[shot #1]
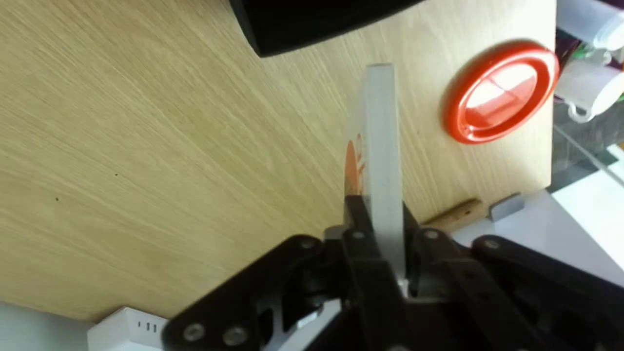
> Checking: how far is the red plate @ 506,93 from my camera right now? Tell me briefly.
The camera is 42.2 cm from the red plate @ 506,93.
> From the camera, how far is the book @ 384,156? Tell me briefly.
Estimated at 14.2 cm.
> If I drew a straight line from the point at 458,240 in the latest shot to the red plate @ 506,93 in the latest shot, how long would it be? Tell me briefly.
31.4 cm or so.
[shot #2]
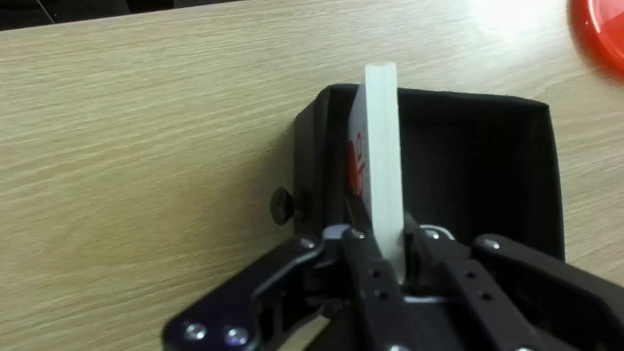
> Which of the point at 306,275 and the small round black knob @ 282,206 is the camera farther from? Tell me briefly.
The small round black knob @ 282,206, by depth.
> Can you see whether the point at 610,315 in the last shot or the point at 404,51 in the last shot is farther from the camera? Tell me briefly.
Looks like the point at 404,51 in the last shot.
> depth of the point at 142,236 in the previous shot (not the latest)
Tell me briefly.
Maybe 43.8 cm.
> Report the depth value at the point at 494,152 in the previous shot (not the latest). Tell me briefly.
Its depth is about 50.8 cm.
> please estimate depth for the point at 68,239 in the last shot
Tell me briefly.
I'd say 21.8 cm.
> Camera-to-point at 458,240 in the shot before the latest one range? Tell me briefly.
It's 64.9 cm away.
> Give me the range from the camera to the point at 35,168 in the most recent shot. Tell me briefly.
It's about 21.6 cm away.
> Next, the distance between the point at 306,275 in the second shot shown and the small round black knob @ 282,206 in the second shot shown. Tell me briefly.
~10.1 cm
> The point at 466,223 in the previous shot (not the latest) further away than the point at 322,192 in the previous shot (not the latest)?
Yes.
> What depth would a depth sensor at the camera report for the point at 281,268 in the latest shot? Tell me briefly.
10.7 cm, roughly.
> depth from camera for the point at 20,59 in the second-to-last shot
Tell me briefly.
Its depth is about 26.8 cm.
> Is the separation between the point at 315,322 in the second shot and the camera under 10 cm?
No.
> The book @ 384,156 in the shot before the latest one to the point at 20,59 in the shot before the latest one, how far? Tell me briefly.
My estimate is 28.7 cm.
